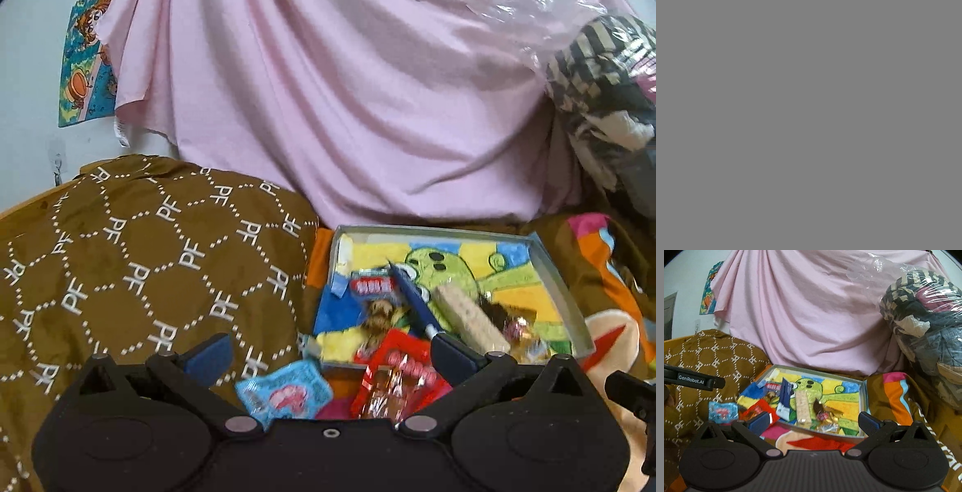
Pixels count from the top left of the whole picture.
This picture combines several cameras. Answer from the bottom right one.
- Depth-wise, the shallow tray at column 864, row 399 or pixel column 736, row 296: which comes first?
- I'd say the shallow tray at column 864, row 399.
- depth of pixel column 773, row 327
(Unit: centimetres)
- It's 55.6 centimetres away.
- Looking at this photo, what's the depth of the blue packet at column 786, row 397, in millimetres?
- The camera is 407 millimetres from the blue packet at column 786, row 397.
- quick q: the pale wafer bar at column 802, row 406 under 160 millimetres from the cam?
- No.
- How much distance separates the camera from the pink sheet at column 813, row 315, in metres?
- Depth: 0.543 metres.
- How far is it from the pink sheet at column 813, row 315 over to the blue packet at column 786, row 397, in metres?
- Looks like 0.362 metres.
